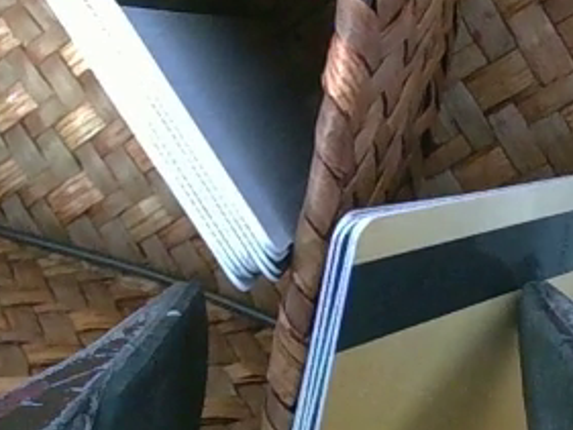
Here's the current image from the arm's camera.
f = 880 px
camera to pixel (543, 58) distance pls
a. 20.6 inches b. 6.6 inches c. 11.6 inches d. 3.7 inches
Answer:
b
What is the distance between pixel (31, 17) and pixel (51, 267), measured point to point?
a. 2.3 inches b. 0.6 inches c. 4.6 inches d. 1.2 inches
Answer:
a
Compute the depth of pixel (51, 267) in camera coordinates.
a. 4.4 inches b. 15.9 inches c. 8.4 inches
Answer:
c
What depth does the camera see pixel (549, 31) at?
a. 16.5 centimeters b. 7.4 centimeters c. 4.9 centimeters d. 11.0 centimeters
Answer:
a
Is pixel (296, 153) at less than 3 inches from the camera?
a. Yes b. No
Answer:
b
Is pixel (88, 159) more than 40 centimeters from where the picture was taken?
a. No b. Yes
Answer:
a
